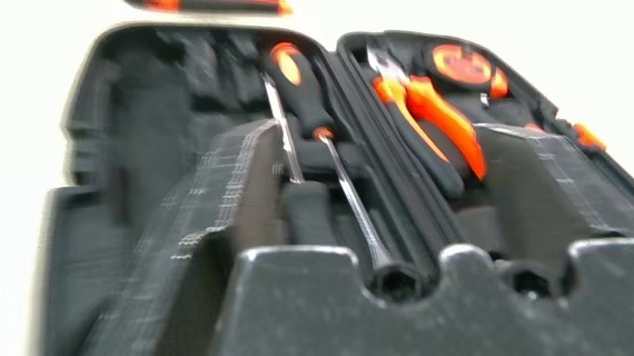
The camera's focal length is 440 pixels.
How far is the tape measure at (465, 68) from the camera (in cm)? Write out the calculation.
True size ≈ 6.2 cm
Edge pixels: (427, 53), (507, 85)
Apparent size = √((507 − 427)² + (85 − 53)²) = 86 px
Distance from the camera = focal length × true size / apparent size = 440 × 6.2 / 86 = 31.7 cm
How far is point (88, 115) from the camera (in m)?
0.209
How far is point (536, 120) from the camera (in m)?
0.300
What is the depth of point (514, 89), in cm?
32.4
